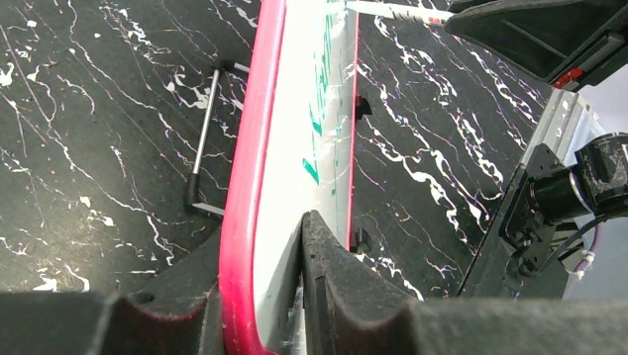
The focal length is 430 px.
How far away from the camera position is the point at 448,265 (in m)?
0.47

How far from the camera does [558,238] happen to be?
56.5 cm

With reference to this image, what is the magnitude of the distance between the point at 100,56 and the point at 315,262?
1.054 ft

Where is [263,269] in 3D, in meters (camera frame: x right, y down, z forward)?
(-0.011, 0.020, 0.091)

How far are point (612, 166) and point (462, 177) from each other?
0.494 feet

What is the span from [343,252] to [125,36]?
13.21 inches

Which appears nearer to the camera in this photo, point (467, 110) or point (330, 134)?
point (330, 134)

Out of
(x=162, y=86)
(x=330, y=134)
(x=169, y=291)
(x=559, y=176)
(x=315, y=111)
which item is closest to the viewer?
(x=169, y=291)

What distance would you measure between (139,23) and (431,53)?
0.38 m

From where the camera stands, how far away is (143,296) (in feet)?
0.24

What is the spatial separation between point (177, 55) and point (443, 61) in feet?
1.22

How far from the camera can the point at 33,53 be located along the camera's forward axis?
309 mm

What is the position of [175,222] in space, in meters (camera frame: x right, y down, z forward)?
(-0.107, 0.035, 0.326)

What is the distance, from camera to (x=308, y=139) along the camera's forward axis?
14.1 cm

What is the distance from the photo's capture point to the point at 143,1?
37.7 centimetres

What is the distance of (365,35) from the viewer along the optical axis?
525 mm

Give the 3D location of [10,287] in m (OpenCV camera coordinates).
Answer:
(-0.192, 0.070, 0.256)

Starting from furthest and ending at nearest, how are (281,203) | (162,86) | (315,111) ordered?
1. (162,86)
2. (315,111)
3. (281,203)

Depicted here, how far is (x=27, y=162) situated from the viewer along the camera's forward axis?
28.4cm

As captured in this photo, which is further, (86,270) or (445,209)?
(445,209)

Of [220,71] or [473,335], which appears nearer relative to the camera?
[473,335]

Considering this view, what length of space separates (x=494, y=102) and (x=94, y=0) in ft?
1.72

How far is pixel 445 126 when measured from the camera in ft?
1.79
